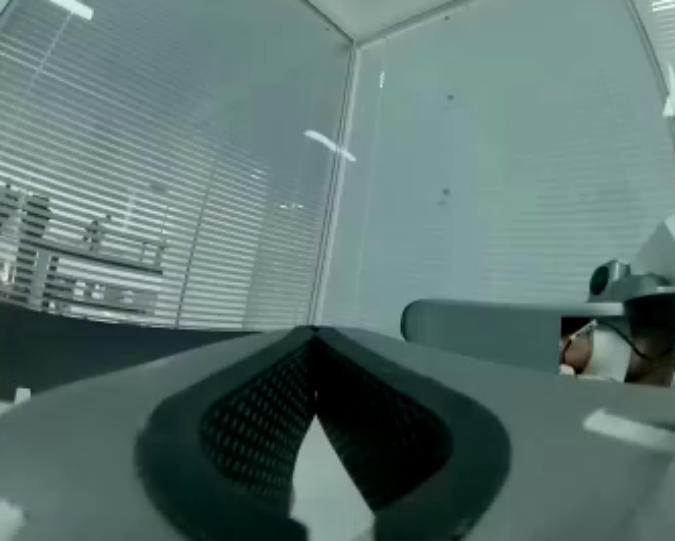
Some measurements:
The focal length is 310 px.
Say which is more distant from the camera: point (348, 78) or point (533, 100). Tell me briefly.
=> point (348, 78)
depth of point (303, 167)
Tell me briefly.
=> Point (303, 167) sits about 1123 mm away.
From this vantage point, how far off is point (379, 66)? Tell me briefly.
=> The depth is 1156 mm.
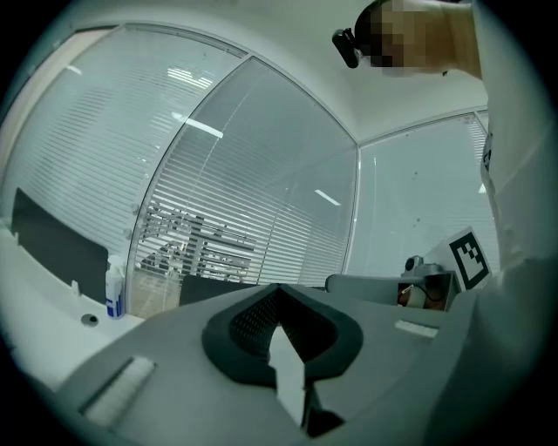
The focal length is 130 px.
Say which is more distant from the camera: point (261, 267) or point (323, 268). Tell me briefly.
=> point (323, 268)
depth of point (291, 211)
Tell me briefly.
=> Point (291, 211) sits about 699 mm away.
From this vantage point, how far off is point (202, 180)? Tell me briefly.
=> The depth is 467 mm.
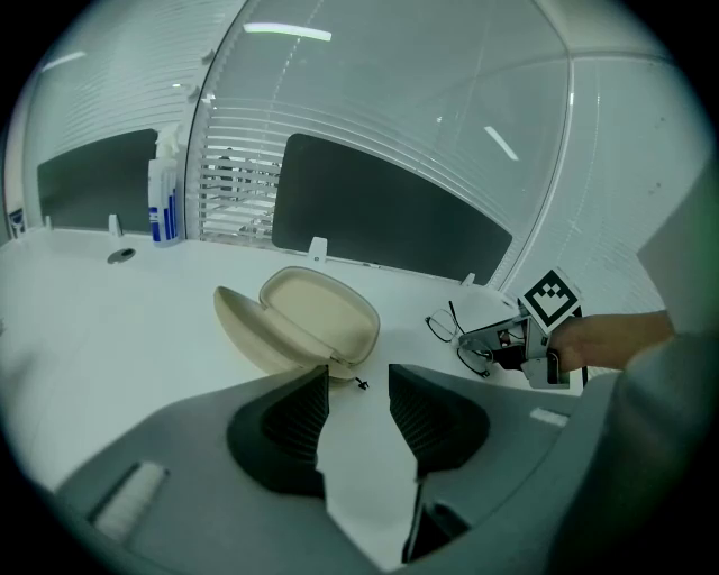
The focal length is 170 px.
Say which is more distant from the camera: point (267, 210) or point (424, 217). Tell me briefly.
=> point (424, 217)
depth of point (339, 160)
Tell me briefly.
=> Point (339, 160) sits about 286 mm away.
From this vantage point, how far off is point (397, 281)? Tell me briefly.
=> The depth is 438 mm.
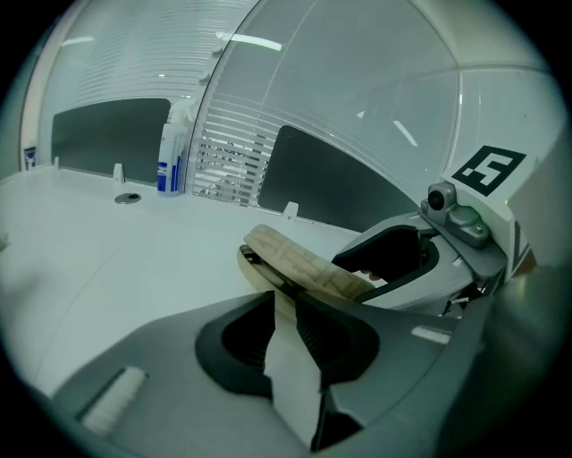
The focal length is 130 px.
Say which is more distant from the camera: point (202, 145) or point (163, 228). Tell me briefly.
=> point (202, 145)
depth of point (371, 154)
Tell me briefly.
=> Point (371, 154) sits about 425 mm away.
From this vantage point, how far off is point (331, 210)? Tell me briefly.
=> The depth is 448 mm.
